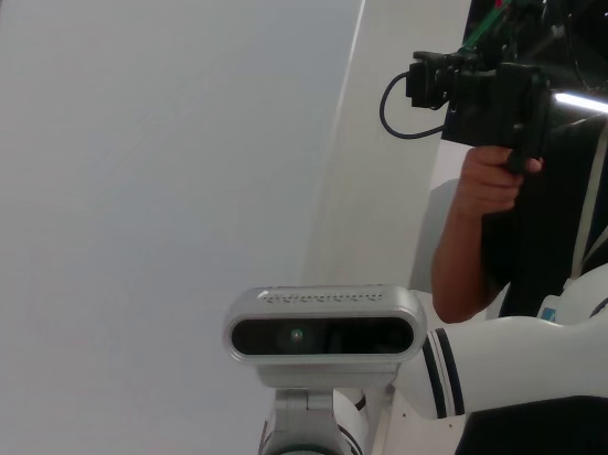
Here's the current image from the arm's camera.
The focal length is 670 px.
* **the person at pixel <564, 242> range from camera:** 32 in
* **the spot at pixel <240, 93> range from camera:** 28 in
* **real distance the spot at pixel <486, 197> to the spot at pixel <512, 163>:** 2 in
